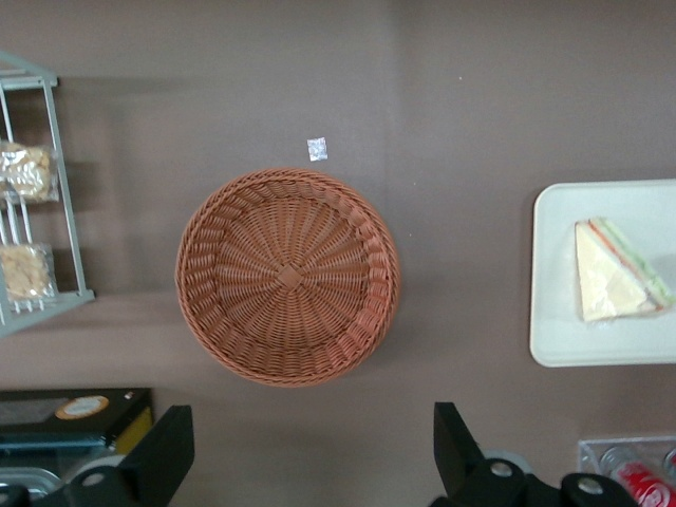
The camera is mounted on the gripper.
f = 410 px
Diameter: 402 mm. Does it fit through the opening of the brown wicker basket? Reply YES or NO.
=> NO
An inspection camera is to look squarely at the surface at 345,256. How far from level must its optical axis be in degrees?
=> about 89 degrees
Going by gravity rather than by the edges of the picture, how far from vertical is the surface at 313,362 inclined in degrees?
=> about 33 degrees
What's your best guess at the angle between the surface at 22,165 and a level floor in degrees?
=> about 7 degrees
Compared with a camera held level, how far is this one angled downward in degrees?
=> about 83 degrees
